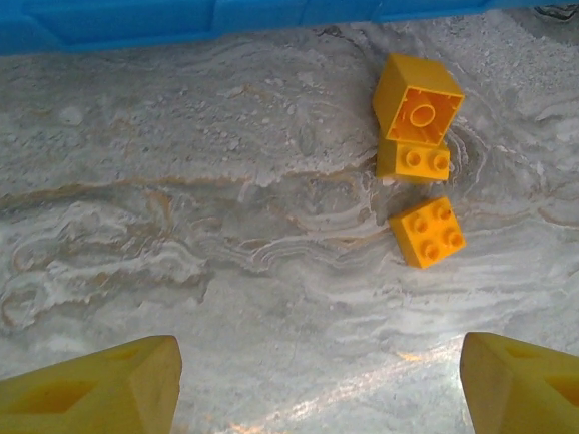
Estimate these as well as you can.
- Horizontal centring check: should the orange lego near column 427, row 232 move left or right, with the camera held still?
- Left.
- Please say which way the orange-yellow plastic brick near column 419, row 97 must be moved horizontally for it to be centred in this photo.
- Left.
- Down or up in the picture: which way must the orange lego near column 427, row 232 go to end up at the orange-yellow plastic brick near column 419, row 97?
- Up.
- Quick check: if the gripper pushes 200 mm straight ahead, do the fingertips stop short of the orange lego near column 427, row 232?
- No.
